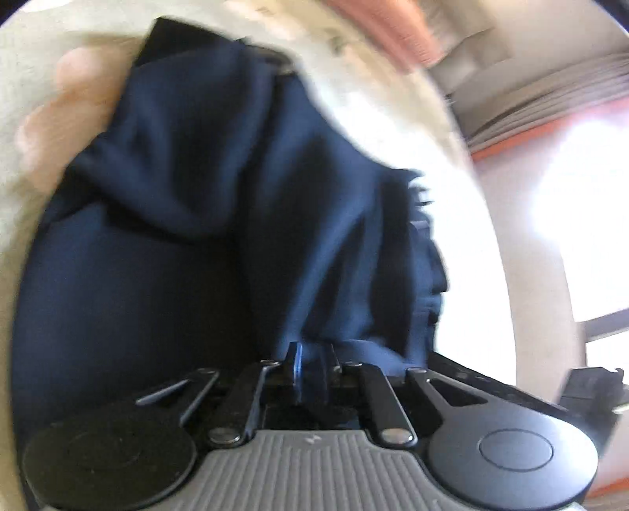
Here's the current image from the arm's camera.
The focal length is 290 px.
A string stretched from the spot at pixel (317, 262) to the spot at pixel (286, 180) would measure 5.3 cm.
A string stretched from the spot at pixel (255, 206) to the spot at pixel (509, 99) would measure 227.6 cm.
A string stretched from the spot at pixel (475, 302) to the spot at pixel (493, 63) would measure 162.2 cm.
